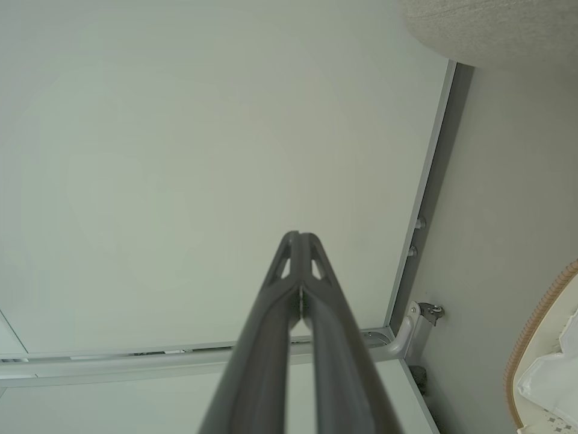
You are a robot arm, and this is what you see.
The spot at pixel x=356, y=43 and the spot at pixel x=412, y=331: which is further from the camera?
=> spot at pixel x=412, y=331
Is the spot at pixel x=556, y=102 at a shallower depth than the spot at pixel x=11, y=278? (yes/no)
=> yes
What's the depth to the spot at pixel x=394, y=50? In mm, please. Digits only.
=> 616
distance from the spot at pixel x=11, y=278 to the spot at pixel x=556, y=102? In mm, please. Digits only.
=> 1233
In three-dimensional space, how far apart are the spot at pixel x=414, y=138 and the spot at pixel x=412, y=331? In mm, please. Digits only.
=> 557
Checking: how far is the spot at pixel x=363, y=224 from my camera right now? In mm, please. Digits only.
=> 823
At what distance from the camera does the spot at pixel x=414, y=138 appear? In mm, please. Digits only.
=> 718
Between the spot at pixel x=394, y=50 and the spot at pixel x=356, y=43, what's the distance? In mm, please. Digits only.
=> 84
